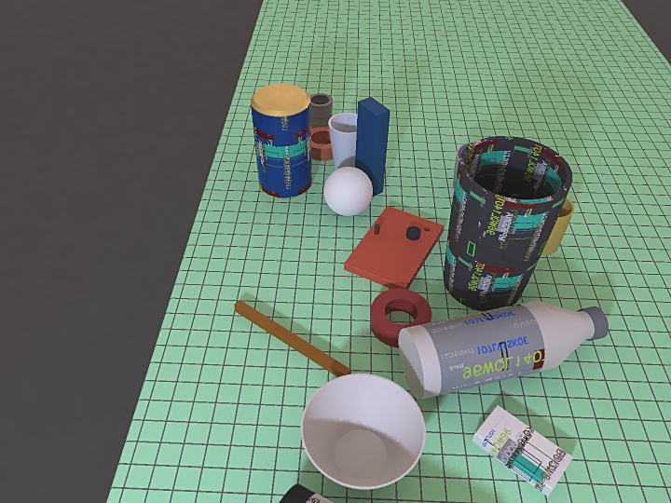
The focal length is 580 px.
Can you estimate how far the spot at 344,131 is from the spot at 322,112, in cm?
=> 7.3
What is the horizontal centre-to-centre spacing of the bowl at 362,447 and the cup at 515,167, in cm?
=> 23.7
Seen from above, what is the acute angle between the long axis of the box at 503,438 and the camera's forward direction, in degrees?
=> 49
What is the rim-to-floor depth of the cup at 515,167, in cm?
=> 14.5
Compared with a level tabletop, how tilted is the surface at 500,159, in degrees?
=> 89
